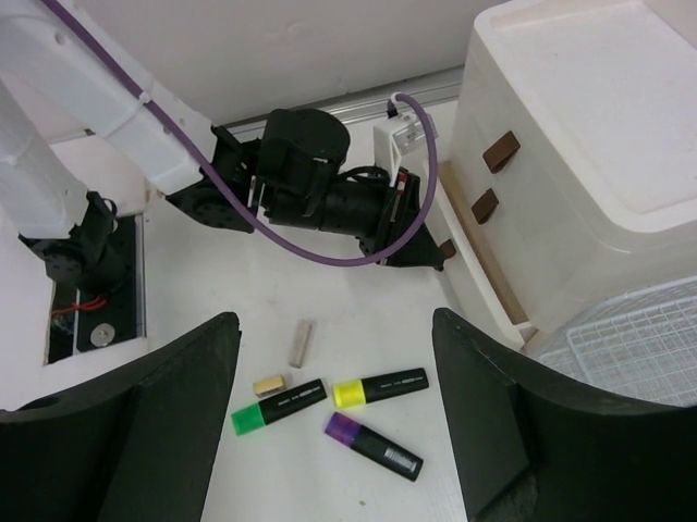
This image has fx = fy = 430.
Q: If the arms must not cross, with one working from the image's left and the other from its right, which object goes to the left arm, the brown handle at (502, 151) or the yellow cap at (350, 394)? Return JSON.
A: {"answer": "the yellow cap"}
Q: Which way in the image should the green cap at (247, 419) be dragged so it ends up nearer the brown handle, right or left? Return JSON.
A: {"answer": "right"}
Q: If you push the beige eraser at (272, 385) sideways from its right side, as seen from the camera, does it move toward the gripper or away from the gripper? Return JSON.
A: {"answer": "away from the gripper"}
